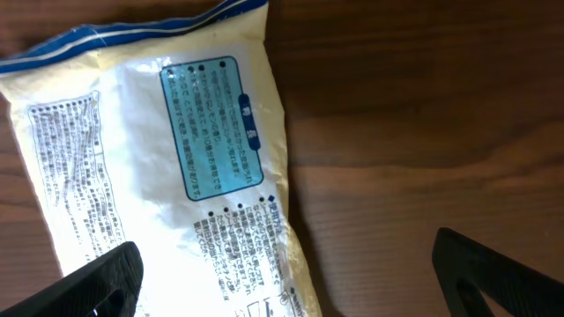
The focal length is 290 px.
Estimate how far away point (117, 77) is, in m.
0.128
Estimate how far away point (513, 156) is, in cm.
15.7
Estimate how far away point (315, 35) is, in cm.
14.8
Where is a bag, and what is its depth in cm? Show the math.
Location: (147, 113)
Opposite edges: (38, 198), (286, 155)
Apparent span = sqrt((286 - 38)**2 + (198 - 155)**2) = 252 px
Actual span ~ 11.7 cm
Distance from the camera = focal length * actual span / apparent span = 290 * 11.7 / 252 = 13.5 cm
